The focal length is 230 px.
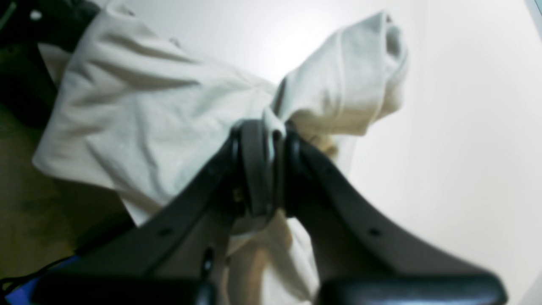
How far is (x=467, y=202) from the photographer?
298 mm

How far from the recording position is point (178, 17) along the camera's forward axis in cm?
22.3

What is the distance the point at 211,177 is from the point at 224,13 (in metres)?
0.21

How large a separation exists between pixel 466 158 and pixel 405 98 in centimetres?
11.7

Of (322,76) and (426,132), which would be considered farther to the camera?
(426,132)

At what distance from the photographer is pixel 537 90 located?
321mm

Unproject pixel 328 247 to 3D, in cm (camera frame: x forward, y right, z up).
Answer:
(7.1, 1.8, -2.9)

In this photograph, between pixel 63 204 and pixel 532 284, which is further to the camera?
pixel 63 204

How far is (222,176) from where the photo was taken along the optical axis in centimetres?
8.1

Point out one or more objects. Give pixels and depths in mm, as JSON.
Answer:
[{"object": "bare tan floor", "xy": [37, 203], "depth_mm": 819}]

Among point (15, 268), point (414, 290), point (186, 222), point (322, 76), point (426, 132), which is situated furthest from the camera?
point (15, 268)

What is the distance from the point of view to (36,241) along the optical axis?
0.82 metres

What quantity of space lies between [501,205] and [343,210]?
38.6 cm

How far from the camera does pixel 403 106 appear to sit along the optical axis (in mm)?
275

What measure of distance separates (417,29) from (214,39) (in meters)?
0.24

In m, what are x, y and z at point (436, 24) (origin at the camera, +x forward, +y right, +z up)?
(0.284, 0.204, 0.158)

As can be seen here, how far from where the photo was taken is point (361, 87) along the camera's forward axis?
4.47 inches

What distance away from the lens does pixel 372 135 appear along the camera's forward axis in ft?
0.88
